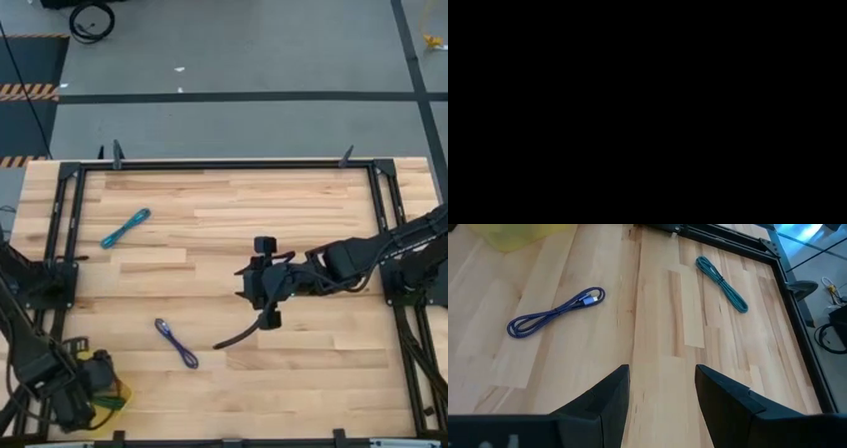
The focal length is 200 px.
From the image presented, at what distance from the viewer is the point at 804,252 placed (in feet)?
9.024

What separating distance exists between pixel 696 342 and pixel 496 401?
0.317 meters

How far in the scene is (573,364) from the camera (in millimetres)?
291

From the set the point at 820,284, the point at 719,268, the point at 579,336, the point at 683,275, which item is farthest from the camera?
the point at 820,284

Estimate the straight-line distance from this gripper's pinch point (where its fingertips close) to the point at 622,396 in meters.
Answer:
0.035

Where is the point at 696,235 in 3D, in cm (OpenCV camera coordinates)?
(13.0, -26.2, 51.2)

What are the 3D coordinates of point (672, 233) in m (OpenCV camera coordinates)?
(0.067, -0.263, 0.504)

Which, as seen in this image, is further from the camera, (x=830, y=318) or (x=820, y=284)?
(x=820, y=284)

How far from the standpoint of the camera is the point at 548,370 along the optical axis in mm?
278

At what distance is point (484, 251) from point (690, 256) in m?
0.408

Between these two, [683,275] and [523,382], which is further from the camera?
[683,275]

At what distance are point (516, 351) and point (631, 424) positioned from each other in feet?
0.620

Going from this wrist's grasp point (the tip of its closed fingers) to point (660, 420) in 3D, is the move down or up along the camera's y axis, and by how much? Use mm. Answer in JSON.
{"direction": "down", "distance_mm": 103}

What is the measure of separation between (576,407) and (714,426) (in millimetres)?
57

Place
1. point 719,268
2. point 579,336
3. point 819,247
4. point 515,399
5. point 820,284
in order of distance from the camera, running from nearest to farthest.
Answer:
point 515,399 < point 579,336 < point 719,268 < point 820,284 < point 819,247

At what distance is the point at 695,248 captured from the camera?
19.91 inches

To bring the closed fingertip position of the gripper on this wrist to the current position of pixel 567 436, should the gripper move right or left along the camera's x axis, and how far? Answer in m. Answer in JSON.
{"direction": "left", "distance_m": 0.025}

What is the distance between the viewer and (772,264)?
577 mm

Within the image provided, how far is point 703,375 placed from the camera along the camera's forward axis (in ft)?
0.302

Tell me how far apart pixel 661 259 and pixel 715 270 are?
133mm

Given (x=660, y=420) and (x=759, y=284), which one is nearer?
(x=660, y=420)

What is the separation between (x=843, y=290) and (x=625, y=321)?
3449 millimetres

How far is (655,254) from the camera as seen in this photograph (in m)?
0.450

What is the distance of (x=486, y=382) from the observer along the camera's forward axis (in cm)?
24.9

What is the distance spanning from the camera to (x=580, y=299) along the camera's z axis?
327mm

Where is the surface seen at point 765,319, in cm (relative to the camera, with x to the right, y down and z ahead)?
(28.0, -4.2, 46.7)

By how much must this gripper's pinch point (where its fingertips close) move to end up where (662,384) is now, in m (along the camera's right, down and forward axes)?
(0.016, 0.057, 0.210)
